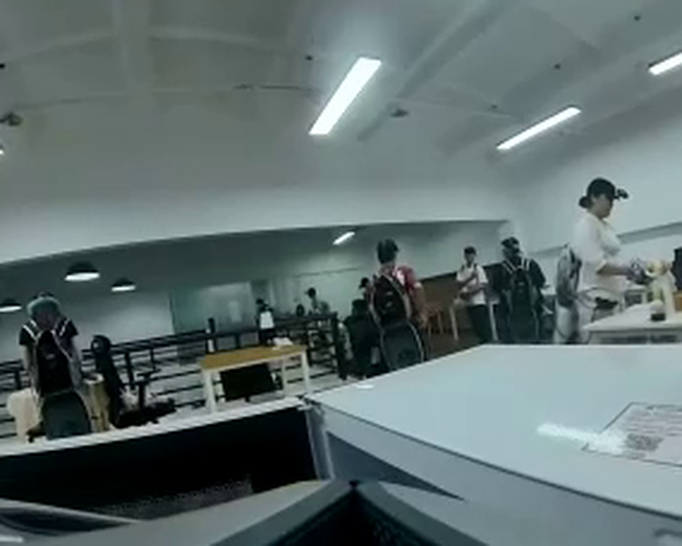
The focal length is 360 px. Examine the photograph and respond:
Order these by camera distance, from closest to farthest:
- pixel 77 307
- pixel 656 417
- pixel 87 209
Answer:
pixel 656 417, pixel 87 209, pixel 77 307

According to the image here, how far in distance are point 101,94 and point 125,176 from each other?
97.5 cm

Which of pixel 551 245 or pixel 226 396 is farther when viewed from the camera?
pixel 551 245

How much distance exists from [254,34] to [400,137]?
8.519 feet

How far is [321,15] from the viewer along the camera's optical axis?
307.5 cm

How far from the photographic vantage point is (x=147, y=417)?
2.88 meters

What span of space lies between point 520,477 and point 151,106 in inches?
198.18

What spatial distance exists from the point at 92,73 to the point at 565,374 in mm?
4495

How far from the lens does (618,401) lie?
17.4cm

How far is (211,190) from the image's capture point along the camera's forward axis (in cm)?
429.1

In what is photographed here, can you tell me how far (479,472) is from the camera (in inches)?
6.12

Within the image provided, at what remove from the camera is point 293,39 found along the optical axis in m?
3.35

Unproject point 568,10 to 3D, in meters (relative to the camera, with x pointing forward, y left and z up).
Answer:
(2.736, -2.114, 2.571)

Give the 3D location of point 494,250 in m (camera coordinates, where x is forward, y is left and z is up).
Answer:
(5.587, -2.471, 0.398)

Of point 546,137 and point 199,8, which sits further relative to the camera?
point 546,137

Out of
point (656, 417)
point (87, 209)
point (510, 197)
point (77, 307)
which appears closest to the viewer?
point (656, 417)

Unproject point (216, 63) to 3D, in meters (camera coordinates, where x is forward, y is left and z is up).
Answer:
(3.519, 1.316, 2.219)

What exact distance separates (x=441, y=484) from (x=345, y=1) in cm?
377.1

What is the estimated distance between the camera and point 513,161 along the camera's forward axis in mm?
5537

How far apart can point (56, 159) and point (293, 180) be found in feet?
9.67

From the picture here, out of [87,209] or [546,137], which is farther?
[546,137]

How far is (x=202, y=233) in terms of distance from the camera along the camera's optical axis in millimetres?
4225

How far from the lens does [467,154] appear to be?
547.0 cm
